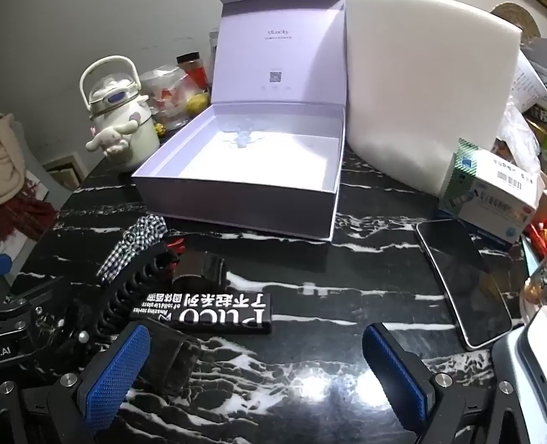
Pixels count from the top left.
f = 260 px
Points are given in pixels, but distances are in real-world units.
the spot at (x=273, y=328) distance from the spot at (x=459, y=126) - 281 millimetres
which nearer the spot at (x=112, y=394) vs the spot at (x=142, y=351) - the spot at (x=112, y=394)
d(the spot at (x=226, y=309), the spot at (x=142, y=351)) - 96 millimetres
